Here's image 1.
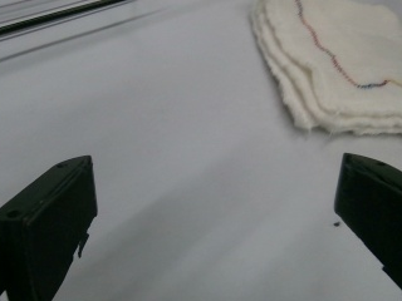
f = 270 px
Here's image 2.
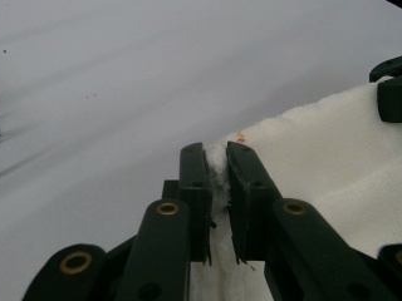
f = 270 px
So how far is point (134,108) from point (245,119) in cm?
8.4 cm
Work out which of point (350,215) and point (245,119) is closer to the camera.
point (350,215)
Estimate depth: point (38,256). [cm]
12.9 cm
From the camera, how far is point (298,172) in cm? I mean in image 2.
10.7 cm
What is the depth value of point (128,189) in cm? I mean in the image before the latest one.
14.3 cm
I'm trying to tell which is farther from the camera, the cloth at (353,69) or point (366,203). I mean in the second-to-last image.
the cloth at (353,69)
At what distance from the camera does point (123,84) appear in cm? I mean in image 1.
18.1 cm
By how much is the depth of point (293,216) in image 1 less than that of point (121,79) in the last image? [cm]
5.7 cm
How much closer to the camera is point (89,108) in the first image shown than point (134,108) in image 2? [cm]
2.9 cm
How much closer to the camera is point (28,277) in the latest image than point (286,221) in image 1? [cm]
2.6 cm
